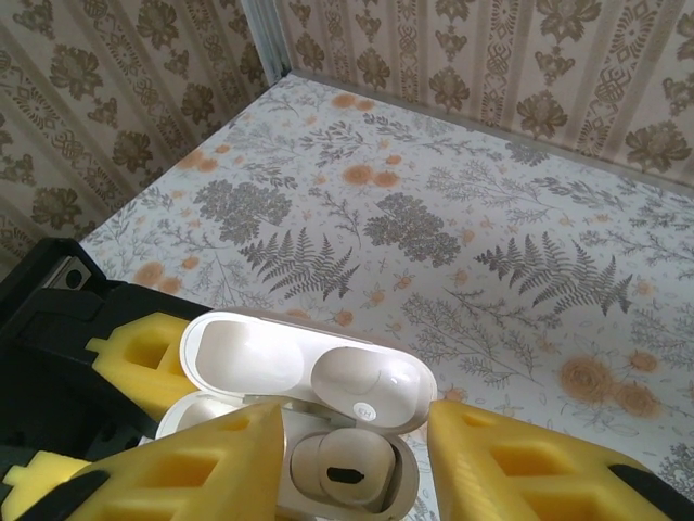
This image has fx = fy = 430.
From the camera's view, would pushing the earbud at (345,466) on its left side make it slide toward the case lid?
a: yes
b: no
b
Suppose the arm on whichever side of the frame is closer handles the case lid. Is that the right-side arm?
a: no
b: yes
a
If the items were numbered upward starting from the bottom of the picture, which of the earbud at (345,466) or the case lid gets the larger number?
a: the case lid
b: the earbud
a
